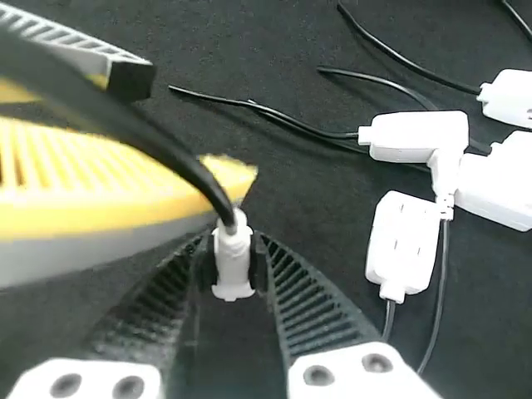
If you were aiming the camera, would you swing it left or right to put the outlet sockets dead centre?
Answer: right
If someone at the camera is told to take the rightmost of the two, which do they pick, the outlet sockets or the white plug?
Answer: the outlet sockets
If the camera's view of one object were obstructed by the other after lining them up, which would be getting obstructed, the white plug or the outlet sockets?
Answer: the outlet sockets
